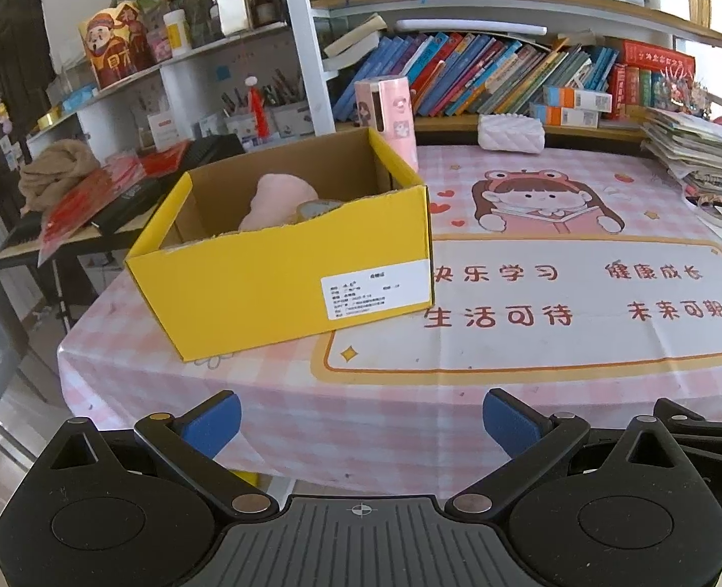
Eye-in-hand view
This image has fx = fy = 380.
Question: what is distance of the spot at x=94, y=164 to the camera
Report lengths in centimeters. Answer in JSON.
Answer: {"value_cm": 91.5}

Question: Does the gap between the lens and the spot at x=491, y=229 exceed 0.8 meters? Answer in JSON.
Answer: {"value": false}

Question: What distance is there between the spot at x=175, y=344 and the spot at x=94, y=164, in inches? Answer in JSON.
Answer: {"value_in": 39.8}

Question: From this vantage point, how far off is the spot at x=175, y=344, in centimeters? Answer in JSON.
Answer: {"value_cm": 30.7}

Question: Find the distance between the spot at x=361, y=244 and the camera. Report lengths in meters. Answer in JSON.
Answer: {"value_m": 0.281}

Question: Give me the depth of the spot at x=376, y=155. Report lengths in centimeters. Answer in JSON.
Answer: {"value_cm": 43.1}

